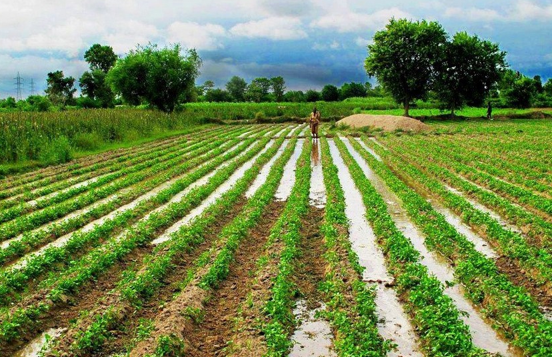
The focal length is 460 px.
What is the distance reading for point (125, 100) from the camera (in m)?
61.4

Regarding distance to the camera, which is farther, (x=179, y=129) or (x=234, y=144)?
(x=179, y=129)

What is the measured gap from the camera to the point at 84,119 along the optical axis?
31.1 metres

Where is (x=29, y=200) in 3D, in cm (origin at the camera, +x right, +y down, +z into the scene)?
(-807, 72, 1525)

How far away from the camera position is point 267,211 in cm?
1348

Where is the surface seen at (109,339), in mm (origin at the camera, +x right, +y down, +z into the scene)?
(-2342, 2264, 6523)

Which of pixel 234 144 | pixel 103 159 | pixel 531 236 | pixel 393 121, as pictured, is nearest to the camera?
pixel 531 236

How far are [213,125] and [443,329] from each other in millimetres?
46750

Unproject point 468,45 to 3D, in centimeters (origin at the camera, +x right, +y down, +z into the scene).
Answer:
(2154, -1485, 5171)

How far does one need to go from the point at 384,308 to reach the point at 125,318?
4007 mm

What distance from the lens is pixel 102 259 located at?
910cm

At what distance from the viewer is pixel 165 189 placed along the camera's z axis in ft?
54.7

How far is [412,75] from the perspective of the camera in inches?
2056

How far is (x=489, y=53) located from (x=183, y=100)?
1560 inches

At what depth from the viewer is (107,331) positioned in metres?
6.58

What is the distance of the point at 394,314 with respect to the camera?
279 inches

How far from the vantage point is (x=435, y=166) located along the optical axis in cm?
1985

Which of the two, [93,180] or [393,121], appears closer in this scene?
[93,180]

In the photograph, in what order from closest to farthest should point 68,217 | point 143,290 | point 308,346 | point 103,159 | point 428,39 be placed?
point 308,346 < point 143,290 < point 68,217 < point 103,159 < point 428,39

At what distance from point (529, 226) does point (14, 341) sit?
10571 mm

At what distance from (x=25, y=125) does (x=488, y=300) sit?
25.5 meters

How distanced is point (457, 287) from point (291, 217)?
4860 mm
